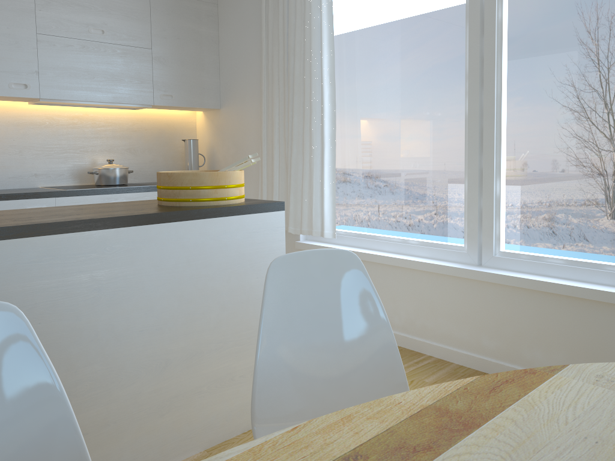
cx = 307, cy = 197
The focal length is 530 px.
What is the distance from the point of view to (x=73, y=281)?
171 cm

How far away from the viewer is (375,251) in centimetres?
333

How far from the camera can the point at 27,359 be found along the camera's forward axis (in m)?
0.95

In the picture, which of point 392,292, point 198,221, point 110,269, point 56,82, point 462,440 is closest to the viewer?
point 462,440

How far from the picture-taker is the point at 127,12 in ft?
12.6

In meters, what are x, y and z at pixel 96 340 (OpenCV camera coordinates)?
(-0.70, 0.48, 1.77)

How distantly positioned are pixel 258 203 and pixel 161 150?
251cm

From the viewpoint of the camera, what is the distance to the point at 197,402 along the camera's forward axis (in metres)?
2.05

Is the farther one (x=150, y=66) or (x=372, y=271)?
(x=150, y=66)

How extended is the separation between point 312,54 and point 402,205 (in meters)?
1.14

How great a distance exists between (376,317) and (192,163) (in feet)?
10.8

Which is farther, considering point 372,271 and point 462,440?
point 372,271

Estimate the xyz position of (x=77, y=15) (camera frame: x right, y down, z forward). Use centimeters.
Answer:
(-156, -123, 361)

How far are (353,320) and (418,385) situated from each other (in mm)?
1465

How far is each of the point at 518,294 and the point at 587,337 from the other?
353 mm

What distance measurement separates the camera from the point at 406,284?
313 cm

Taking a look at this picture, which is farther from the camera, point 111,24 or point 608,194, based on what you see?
point 111,24

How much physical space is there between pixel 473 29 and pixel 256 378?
2.25 meters

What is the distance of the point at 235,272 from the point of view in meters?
2.15

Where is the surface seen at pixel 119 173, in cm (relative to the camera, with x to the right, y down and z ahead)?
(-140, -17, 396)

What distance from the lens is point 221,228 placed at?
2092 millimetres

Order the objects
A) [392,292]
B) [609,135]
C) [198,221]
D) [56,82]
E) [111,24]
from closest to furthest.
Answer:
[198,221] < [609,135] < [392,292] < [56,82] < [111,24]

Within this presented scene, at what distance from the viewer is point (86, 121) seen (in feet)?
13.3
